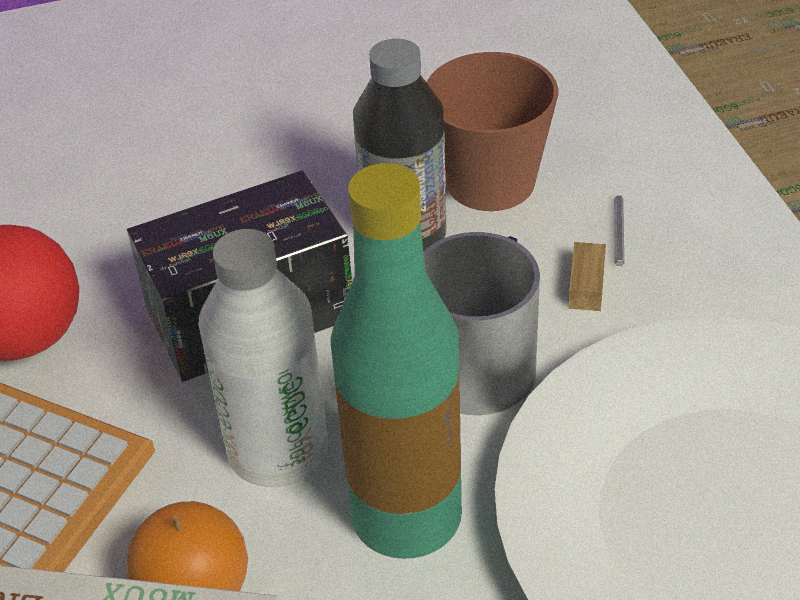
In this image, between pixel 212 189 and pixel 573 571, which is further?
pixel 212 189

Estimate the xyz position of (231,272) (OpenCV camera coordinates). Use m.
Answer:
(-0.081, -0.013, 0.650)

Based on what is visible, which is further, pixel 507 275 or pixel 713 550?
pixel 507 275

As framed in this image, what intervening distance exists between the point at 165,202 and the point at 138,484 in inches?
9.38

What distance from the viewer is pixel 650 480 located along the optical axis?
734 millimetres

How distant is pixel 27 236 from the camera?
794 mm

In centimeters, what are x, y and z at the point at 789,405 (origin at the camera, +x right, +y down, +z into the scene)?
(22.0, 5.9, 76.3)

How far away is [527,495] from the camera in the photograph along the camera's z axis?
714 mm

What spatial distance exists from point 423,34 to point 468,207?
20.5cm

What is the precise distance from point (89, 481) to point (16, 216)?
25.6 cm

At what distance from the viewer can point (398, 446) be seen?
0.643m

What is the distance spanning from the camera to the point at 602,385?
768 mm

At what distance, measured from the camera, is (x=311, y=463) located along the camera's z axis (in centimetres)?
74.7

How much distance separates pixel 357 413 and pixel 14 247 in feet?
0.868

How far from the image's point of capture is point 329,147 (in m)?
0.954

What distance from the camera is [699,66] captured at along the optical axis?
246.3 cm

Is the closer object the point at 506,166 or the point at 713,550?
the point at 713,550
